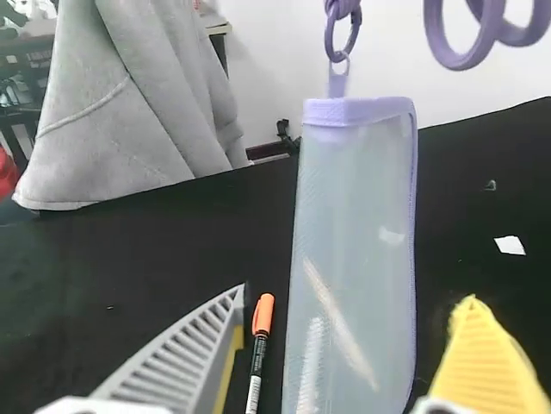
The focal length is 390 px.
Could you estimate how far the orange-capped pen at pixel (259, 341) is from the camera?
A) 0.327 metres
B) 0.566 metres
-> A)
What's the depth to point (260, 259)?
A) 0.245 metres
B) 0.411 metres
-> B)
Camera distance of point (493, 228)?
A) 0.440 metres
B) 0.232 metres
-> A)
